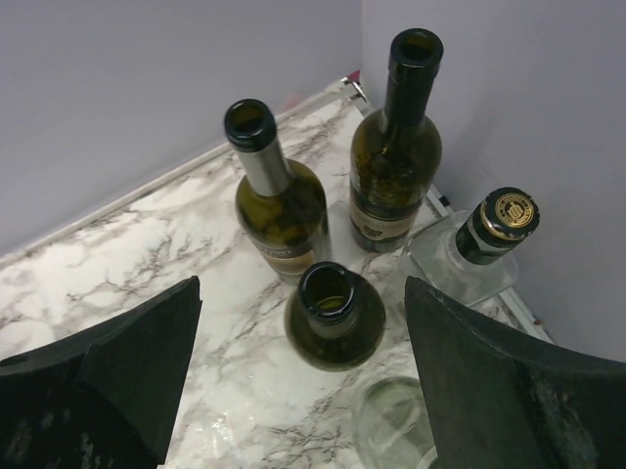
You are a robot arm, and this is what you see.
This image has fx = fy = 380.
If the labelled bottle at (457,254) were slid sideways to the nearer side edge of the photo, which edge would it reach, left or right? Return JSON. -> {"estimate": "right"}
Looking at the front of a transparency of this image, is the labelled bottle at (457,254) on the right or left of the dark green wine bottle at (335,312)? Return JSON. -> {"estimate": "right"}
